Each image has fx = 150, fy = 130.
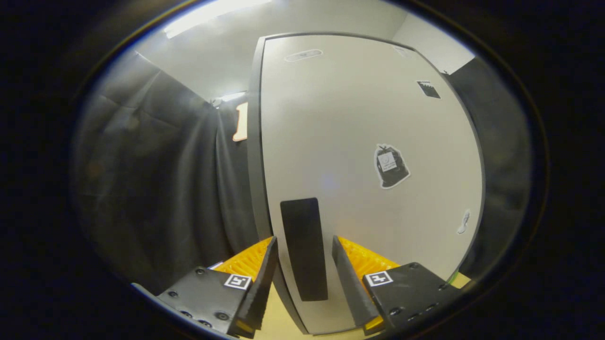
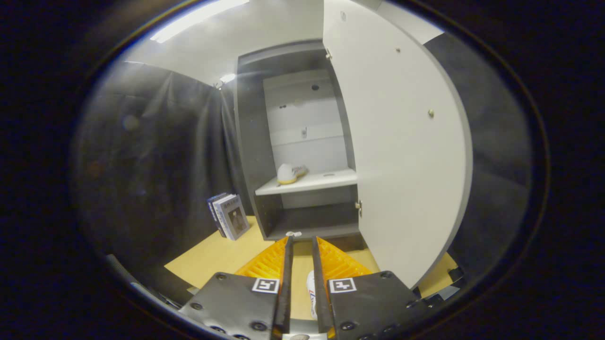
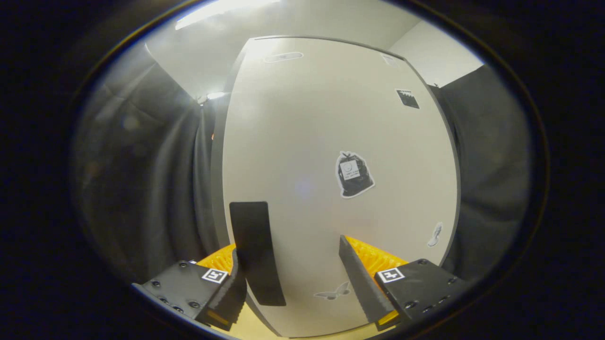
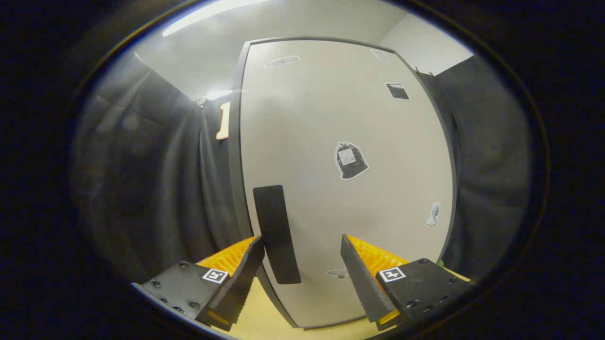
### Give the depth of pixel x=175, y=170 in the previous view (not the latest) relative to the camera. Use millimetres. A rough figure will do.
536 millimetres

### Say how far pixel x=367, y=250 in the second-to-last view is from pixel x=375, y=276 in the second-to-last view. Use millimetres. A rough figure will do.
43 millimetres

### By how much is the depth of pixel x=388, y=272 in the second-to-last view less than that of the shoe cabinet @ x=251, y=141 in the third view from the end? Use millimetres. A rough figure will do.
440 millimetres

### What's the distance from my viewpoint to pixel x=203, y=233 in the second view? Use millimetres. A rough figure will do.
745 millimetres

